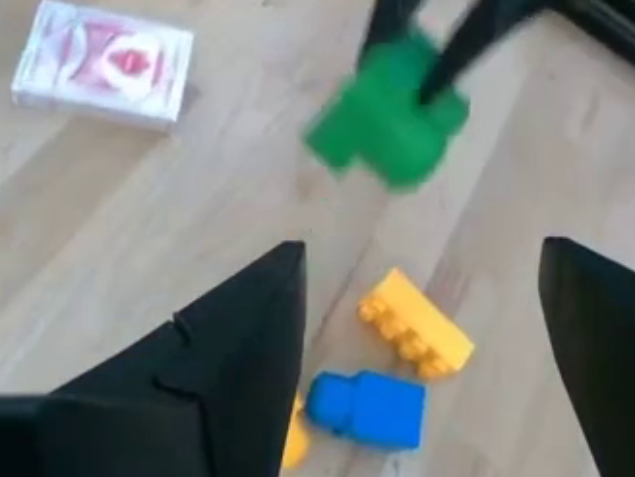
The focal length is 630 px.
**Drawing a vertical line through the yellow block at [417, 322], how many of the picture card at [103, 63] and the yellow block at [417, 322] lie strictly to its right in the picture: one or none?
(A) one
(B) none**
B

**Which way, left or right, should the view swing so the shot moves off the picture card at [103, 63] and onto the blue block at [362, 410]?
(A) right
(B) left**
A

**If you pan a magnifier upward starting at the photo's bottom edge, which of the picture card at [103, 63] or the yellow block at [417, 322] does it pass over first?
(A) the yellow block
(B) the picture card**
A

